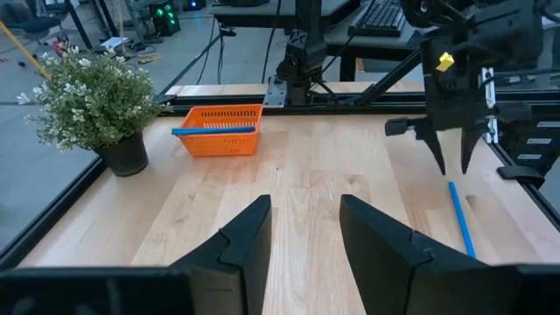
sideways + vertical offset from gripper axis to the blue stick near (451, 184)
right 25.9 cm, down 13.3 cm
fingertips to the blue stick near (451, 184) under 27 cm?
no
